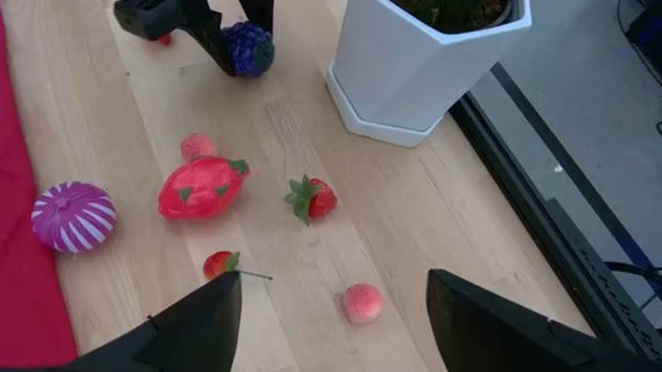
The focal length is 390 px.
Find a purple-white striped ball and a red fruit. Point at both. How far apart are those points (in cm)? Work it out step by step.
Purple-white striped ball: pixel (74, 211), depth ~ 27.6 cm
Red fruit: pixel (222, 261), depth ~ 30.5 cm
Difference in the image plane ~ 10.7 cm
Depth difference = 30.5 - 27.6 = 2.9 cm
Distance = sqrt(difference in the image plane**2 + depth difference**2) = sqrt(10.7**2 + 2.9**2) = 11.1 cm
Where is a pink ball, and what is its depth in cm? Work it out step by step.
Location: (364, 302)
Edge pixels: (343, 303), (383, 303)
Apparent size = 383 - 343 = 40 px
Actual size ~ 3.1 cm
Distance = focal length * actual size / apparent size = 390 * 3.1 / 40 = 30.2 cm
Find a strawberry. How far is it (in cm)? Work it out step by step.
Location: (313, 198)
Edge pixels: (299, 183), (323, 215)
Apparent size = sqrt((323 - 299)**2 + (215 - 183)**2) = 40 px
Actual size ~ 3.5 cm
Distance = focal length * actual size / apparent size = 390 * 3.5 / 40 = 34.1 cm
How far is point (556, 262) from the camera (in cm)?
35.4
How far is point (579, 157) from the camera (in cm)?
154.3
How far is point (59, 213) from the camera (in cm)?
27.4
